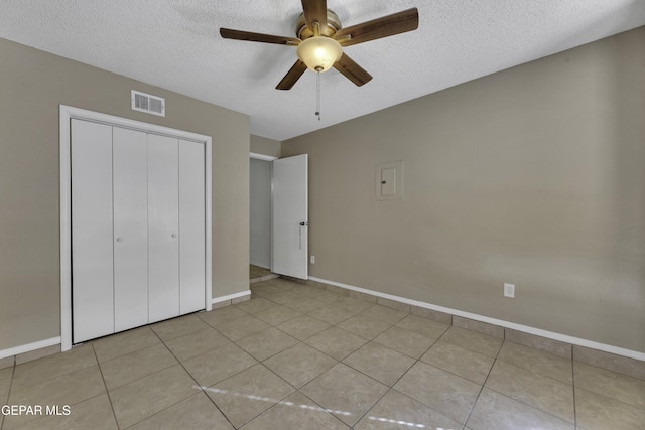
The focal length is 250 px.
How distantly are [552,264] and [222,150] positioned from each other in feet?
11.6

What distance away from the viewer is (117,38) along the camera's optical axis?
1908 millimetres

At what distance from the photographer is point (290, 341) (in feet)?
7.51

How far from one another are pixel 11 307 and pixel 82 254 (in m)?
0.53

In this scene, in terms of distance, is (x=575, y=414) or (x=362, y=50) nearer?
(x=575, y=414)

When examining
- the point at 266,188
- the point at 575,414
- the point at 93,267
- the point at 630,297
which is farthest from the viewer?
the point at 266,188

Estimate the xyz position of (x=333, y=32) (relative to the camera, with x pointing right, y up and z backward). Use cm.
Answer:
(7, 116, -161)

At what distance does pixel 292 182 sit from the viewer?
4.17m

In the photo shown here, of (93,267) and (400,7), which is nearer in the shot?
(400,7)

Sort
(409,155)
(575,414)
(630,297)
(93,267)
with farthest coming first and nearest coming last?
(409,155)
(93,267)
(630,297)
(575,414)

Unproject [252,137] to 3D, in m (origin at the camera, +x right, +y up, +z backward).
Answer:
(-1.15, 1.28, -4.16)

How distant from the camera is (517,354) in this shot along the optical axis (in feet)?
6.82

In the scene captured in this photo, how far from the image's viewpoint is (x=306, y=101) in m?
2.93

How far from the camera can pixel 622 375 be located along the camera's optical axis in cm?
182

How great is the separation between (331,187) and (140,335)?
2798 mm

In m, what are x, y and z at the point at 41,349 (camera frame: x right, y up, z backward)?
(-2.25, -1.08, -2.02)

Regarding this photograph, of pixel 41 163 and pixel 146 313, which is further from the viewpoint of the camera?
pixel 146 313

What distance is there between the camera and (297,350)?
214 centimetres

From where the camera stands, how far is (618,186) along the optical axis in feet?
6.14

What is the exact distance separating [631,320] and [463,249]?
1.17 metres

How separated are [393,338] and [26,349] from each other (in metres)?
2.99

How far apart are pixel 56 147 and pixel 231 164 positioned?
1.53 metres

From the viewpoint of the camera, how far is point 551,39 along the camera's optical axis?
192 centimetres
